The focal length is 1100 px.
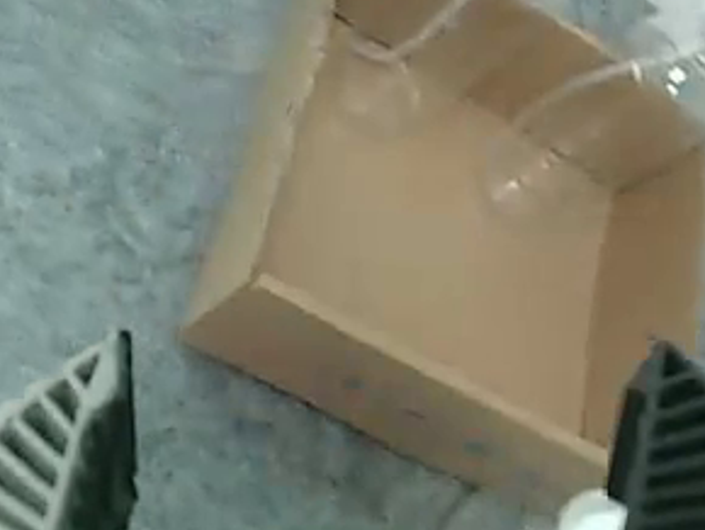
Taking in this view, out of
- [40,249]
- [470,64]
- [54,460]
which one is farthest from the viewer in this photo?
[470,64]

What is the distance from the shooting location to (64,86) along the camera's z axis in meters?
0.317

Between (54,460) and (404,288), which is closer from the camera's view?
(54,460)

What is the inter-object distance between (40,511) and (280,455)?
0.690 feet

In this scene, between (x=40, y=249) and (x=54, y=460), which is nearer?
(x=54, y=460)

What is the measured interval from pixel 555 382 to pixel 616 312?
3.7 centimetres

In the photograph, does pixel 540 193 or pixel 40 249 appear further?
pixel 540 193

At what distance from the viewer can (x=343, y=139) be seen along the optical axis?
38.8 cm

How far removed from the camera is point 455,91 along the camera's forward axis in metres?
0.419

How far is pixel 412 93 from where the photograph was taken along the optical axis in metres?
0.412

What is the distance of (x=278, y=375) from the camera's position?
0.309m

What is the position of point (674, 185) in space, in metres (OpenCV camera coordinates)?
(0.119, -0.029, 0.421)

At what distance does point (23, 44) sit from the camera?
0.316 metres

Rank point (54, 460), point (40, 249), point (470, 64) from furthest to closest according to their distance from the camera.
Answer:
1. point (470, 64)
2. point (40, 249)
3. point (54, 460)

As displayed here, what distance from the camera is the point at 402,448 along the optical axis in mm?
326

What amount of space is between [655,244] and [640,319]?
0.032 meters

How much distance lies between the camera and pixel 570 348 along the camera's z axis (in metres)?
0.402

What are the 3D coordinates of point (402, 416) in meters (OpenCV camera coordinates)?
(0.014, 0.043, 0.312)

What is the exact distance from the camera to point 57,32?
323mm

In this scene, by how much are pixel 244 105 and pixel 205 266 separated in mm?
61

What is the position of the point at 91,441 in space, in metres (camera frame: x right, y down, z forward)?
(-0.027, 0.018, 0.111)

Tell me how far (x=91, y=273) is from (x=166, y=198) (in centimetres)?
3.5

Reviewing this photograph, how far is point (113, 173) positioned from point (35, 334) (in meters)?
0.055
